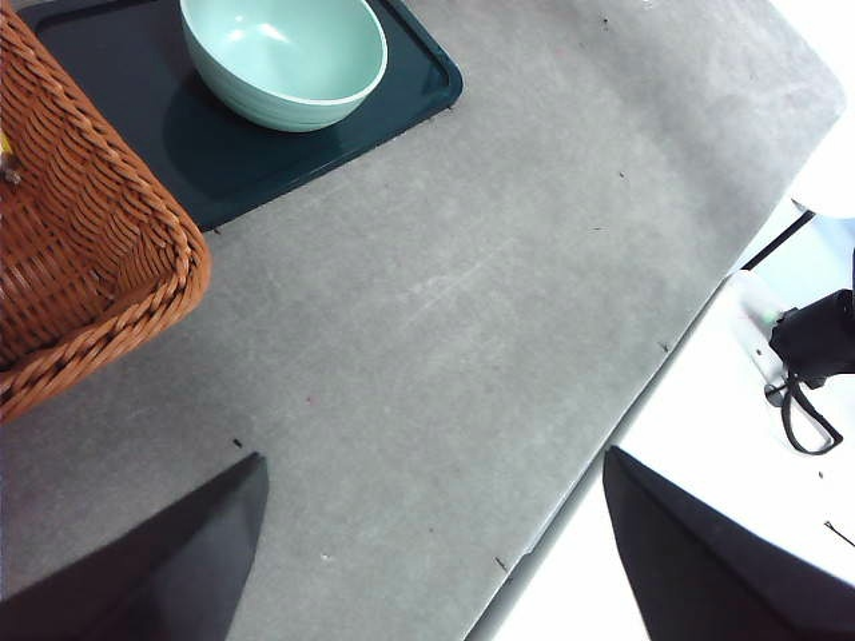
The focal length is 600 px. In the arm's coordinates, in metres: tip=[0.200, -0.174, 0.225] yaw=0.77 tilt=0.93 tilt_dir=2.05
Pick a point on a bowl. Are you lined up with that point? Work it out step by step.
Bowl: pixel (291, 63)
Going straight down, the gripper lands at: (284, 583)
Offset right in the image ≈ -0.039 m
Offset up in the image ≈ 0.320 m
Image right, in the arm's axes = (cos(yaw), sin(yaw)) = (cos(0.77), sin(0.77)) = (0.718, 0.696)
Image up, in the arm's axes = (-sin(yaw), cos(yaw)) = (-0.696, 0.718)
Move = offset right * image right + offset up * image up = -0.039 * (0.718, 0.696) + 0.320 * (-0.696, 0.718) = (-0.251, 0.203) m
New position = tip + move = (0.200, -0.174) + (-0.251, 0.203) = (-0.051, 0.029) m
Length of the move = sqrt((-0.251)^2 + 0.203^2) = 0.323 m
Lined up (within 0.02 m)? 0.323 >= 0.02, so no
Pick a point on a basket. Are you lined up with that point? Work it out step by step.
Basket: pixel (104, 263)
Going straight down, the gripper lands at: (284, 583)
Offset right in the image ≈ -0.108 m
Offset up in the image ≈ 0.137 m
Image right, in the arm's axes = (cos(yaw), sin(yaw)) = (cos(0.77), sin(0.77)) = (0.718, 0.696)
Image up, in the arm's axes = (-sin(yaw), cos(yaw)) = (-0.696, 0.718)
Move = offset right * image right + offset up * image up = -0.108 * (0.718, 0.696) + 0.137 * (-0.696, 0.718) = (-0.173, 0.023) m
New position = tip + move = (0.200, -0.174) + (-0.173, 0.023) = (0.027, -0.151) m
Length of the move = sqrt((-0.173)^2 + 0.023^2) = 0.175 m
Lined up (within 0.02 m)? 0.175 >= 0.02, so no
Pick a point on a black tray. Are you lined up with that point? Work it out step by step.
Black tray: pixel (221, 163)
Going straight down, the gripper lands at: (284, 583)
Offset right in the image ≈ -0.069 m
Offset up in the image ≈ 0.227 m
Image right, in the arm's axes = (cos(yaw), sin(yaw)) = (cos(0.77), sin(0.77)) = (0.718, 0.696)
Image up, in the arm's axes = (-sin(yaw), cos(yaw)) = (-0.696, 0.718)
Move = offset right * image right + offset up * image up = -0.069 * (0.718, 0.696) + 0.227 * (-0.696, 0.718) = (-0.208, 0.115) m
New position = tip + move = (0.200, -0.174) + (-0.208, 0.115) = (-0.008, -0.059) m
Length of the move = sqrt((-0.208)^2 + 0.115^2) = 0.238 m
Lined up (within 0.02 m)? 0.238 >= 0.02, so no
